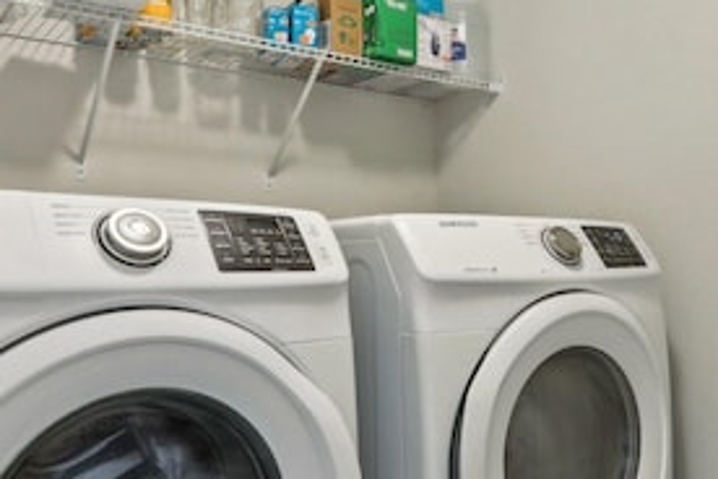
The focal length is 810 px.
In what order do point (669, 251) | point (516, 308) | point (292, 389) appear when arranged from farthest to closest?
point (669, 251) > point (516, 308) > point (292, 389)

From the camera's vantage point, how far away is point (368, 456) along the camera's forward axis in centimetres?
144

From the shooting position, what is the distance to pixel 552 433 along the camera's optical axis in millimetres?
1556

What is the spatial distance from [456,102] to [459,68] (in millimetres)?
222

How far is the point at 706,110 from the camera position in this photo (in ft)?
5.52

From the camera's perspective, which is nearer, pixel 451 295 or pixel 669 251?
pixel 451 295

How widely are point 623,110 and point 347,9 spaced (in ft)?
2.32

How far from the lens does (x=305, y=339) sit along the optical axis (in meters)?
1.24

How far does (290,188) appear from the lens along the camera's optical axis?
2236mm

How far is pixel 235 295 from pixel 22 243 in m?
0.27

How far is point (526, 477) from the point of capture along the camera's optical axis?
1.50 meters

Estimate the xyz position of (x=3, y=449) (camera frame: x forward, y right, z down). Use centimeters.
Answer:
(103, -41, 25)

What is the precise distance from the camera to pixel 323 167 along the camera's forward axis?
90.5 inches

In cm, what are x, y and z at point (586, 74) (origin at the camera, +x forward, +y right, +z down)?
(197, 57, -41)

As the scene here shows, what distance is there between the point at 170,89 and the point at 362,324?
93 centimetres

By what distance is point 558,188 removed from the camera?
2065 millimetres

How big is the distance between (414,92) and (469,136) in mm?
211

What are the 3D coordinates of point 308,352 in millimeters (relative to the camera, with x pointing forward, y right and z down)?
(1236, -69, 169)

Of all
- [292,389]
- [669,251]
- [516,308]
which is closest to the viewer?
[292,389]

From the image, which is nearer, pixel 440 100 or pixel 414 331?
pixel 414 331

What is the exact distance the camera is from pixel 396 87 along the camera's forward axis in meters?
2.34

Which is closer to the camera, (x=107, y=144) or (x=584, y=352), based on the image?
(x=584, y=352)

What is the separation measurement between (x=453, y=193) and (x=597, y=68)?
0.63 metres
